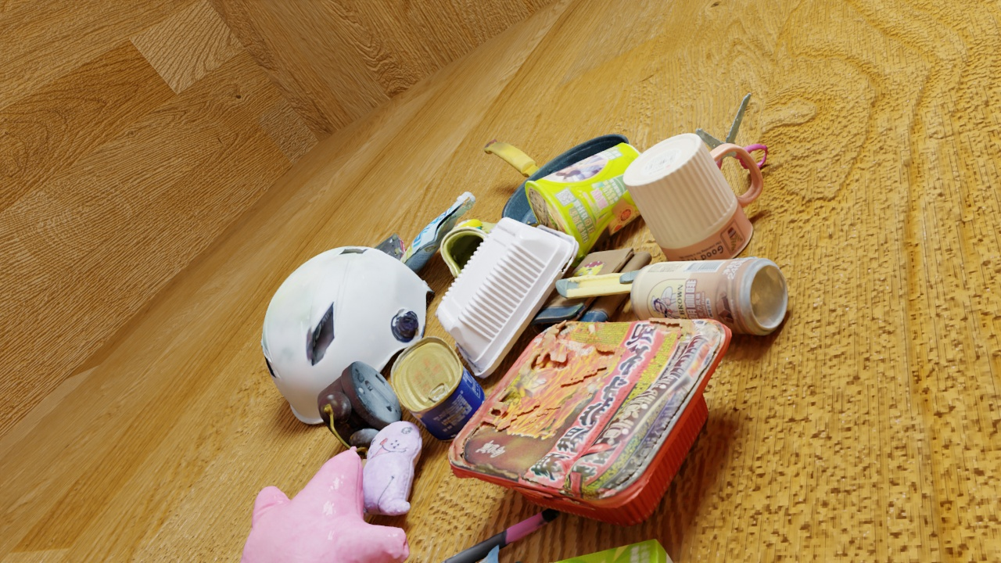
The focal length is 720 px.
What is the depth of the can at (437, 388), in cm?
73.6
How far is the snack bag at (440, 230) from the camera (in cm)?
104.1
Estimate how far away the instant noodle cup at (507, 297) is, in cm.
77.0
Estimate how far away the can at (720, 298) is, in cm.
58.0
